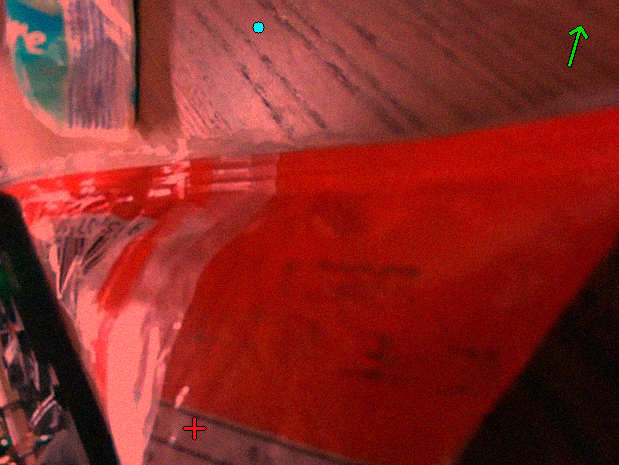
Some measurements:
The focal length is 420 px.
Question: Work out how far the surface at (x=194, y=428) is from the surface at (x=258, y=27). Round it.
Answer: 8 centimetres.

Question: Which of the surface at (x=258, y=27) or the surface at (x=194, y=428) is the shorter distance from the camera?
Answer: The surface at (x=194, y=428).

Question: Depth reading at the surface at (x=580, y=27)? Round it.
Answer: 6 centimetres.

